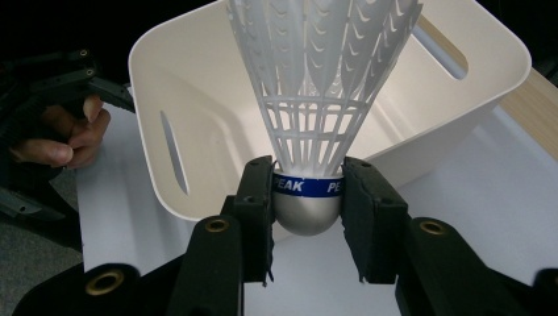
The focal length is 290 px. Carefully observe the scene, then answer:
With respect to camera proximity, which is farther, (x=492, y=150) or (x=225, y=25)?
(x=492, y=150)

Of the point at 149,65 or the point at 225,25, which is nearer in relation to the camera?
the point at 149,65

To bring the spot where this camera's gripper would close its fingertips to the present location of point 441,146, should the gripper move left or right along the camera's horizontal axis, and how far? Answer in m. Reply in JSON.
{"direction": "right", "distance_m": 0.118}

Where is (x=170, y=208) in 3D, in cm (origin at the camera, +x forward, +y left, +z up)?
(16.4, 6.2, -2.9)

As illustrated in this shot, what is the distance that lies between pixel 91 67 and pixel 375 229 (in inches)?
10.14

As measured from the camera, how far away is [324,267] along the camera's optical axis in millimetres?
279

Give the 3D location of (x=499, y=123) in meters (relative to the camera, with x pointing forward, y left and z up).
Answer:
(0.324, -0.252, 0.040)

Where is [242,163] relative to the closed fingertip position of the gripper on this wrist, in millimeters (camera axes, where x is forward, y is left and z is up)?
(223, 51, -1)

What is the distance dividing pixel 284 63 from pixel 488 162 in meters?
0.328

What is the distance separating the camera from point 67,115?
269mm

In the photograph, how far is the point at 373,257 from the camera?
2.90 inches

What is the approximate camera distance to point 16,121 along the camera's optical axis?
0.722 ft

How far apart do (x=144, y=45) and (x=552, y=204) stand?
407 mm

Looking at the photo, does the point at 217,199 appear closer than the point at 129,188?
Yes

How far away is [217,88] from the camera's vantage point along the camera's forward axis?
32.1 centimetres

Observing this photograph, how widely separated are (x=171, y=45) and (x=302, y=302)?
0.264 meters

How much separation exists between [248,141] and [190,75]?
0.102 metres

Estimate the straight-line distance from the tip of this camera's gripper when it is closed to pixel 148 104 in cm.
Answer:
16.4

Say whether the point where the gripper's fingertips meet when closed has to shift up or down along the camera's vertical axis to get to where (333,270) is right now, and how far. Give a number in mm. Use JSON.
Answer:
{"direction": "down", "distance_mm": 103}

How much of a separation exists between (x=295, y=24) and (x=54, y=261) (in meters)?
1.278

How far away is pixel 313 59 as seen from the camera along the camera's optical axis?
67 millimetres

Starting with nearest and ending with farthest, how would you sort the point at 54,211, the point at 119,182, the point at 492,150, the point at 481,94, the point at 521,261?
the point at 54,211
the point at 481,94
the point at 521,261
the point at 492,150
the point at 119,182

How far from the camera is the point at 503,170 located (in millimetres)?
300

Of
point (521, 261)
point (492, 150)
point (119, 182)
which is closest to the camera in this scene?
point (521, 261)

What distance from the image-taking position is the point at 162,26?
23.7 cm

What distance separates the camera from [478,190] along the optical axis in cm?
29.4

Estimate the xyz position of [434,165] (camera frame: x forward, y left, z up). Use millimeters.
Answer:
(284, -156, -7)
